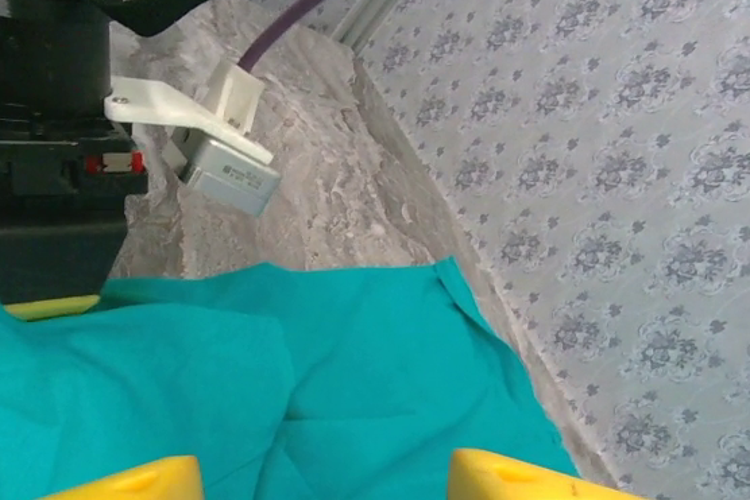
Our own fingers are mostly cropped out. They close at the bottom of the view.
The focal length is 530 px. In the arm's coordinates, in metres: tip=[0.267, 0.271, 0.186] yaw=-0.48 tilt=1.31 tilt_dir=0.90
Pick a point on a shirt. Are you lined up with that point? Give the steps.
Shirt: pixel (359, 348)
Where the gripper would land if lowered vertically: below the image
Error right in the image ≈ 0.139 m
Error up in the image ≈ 0.194 m
Image right, in the arm's axes = (cos(yaw), sin(yaw)) = (cos(-0.48), sin(-0.48)) = (0.887, -0.462)
Image up, in the arm's axes = (-sin(yaw), cos(yaw)) = (0.462, 0.887)
Move = error right · image right + error up · image up = 0.139 · (0.887, -0.462) + 0.194 · (0.462, 0.887) = (0.213, 0.108) m
Goal = tip + move = (0.267, 0.271) + (0.213, 0.108) = (0.480, 0.379) m
Distance to move = √(0.213² + 0.108²) = 0.239 m
Lined up (within 0.02 m)? 0.239 ≥ 0.02, so no
